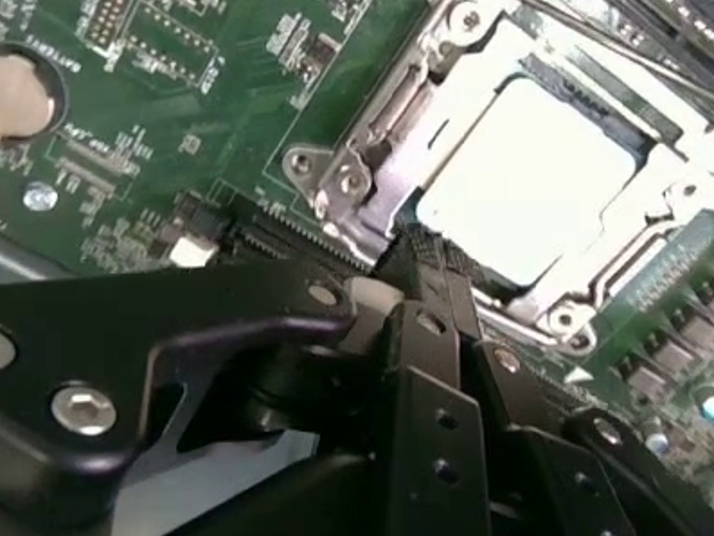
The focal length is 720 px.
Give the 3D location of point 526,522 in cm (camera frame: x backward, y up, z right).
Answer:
(-8.8, -3.2, 2.1)

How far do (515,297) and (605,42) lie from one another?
6.7 centimetres

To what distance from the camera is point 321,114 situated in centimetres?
17.6

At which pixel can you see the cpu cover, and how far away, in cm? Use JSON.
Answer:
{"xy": [364, 155], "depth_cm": 17.5}

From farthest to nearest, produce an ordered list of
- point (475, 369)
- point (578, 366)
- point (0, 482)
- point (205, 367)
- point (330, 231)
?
point (578, 366) > point (330, 231) > point (475, 369) > point (205, 367) > point (0, 482)

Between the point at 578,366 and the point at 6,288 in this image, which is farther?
the point at 578,366

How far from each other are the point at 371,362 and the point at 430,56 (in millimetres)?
83

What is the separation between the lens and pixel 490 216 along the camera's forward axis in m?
0.178

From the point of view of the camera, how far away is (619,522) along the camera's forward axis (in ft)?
0.280

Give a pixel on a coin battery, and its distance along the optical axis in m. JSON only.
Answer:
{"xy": [9, 90], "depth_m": 0.170}

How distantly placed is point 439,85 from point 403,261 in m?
0.045

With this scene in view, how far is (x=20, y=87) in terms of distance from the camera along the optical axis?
0.170m

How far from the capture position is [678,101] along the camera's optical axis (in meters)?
0.170

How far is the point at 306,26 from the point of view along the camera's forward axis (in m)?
0.167

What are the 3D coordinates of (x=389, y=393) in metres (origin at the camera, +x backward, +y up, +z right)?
(-0.095, -0.017, 0.004)

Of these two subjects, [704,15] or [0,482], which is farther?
[704,15]

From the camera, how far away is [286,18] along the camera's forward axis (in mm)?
166

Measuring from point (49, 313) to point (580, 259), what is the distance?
14.0 cm

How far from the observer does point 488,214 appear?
0.178 meters
